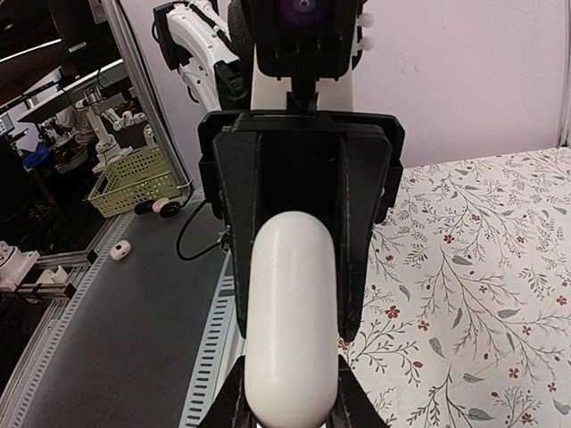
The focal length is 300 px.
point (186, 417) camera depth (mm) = 305
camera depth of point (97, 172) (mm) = 1129
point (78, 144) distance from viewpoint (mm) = 2613
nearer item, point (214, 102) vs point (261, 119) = point (261, 119)
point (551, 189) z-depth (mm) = 441
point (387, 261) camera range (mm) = 437
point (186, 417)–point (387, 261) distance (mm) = 355
